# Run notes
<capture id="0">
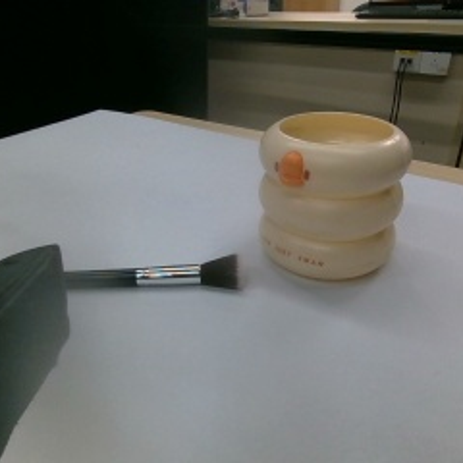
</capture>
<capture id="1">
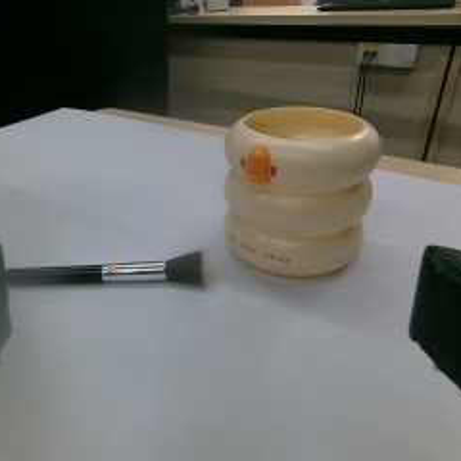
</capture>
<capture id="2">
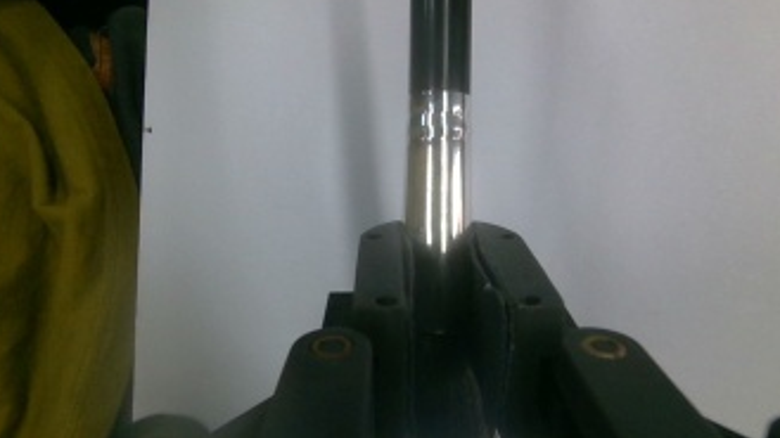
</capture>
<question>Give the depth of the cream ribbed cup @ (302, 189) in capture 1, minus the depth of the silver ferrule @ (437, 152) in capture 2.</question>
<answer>16.9cm</answer>
